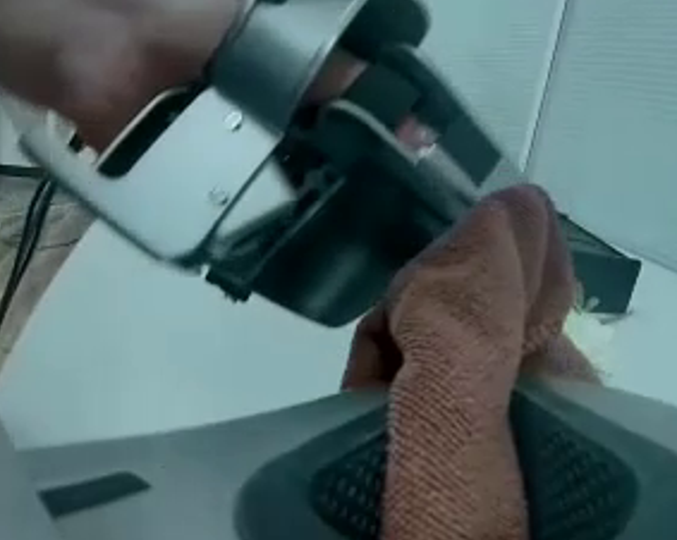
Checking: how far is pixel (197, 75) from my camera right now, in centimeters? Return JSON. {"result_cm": 10.4}
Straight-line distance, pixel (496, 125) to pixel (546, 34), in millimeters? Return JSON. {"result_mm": 362}
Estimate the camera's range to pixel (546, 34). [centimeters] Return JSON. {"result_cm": 84.3}
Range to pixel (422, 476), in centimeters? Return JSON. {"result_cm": 7.4}
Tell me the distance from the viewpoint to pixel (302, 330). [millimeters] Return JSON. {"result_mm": 348}
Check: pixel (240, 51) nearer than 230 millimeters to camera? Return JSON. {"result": true}
